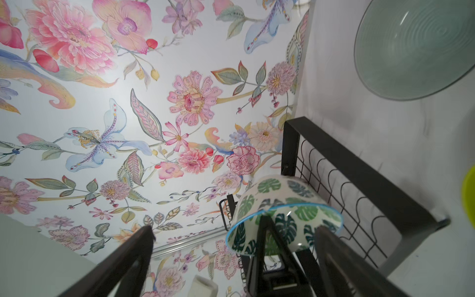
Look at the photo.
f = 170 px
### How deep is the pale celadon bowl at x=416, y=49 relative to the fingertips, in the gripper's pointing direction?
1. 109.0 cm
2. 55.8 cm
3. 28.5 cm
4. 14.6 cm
4

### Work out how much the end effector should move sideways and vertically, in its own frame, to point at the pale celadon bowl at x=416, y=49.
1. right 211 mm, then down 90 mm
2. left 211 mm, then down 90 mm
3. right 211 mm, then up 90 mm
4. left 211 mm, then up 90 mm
3

